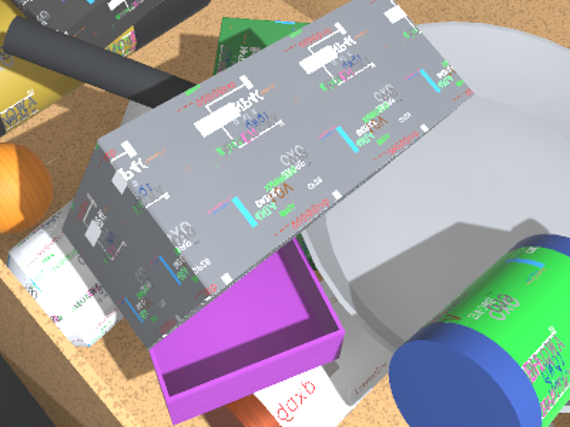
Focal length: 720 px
Q: Estimate how far from the lens the surface at (x=478, y=110) is. Give it in inches.
A: It's 18.9 inches away.
Q: Is it more than 20 inches from the camera to the bottle at (x=512, y=349)? (Y/N)
A: N.
Q: For the log: distance between the bottle at (x=512, y=349) and the surface at (x=106, y=39) (inches)?
A: About 12.0 inches apart.
Q: Find which of the surface at (x=156, y=340) and the surface at (x=106, y=39) lies farther from the camera.
A: Looks like the surface at (x=106, y=39).
Q: What is the true 3D distance from the surface at (x=52, y=313) to the surface at (x=113, y=348) (inches)?
A: approx 3.5 inches
Q: The surface at (x=52, y=313) — depth (inches)?
A: 15.4 inches, roughly.
Q: Estimate the distance from the camera to the surface at (x=207, y=376). Give it in inches.
A: About 14.7 inches.
Q: What's the camera depth reading for the surface at (x=113, y=348) (inches)?
A: It's roughly 18.6 inches from the lens.
